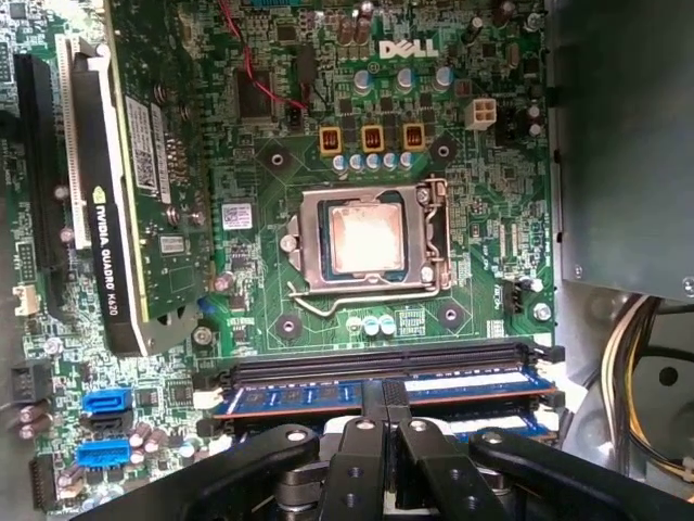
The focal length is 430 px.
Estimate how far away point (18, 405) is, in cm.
18.5
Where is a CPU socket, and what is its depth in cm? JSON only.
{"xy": [370, 239], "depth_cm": 19.1}
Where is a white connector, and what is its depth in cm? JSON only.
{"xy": [480, 113], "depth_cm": 18.4}
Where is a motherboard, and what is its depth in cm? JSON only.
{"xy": [258, 179], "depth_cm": 19.2}
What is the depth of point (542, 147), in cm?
19.7
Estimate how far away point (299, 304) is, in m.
0.20
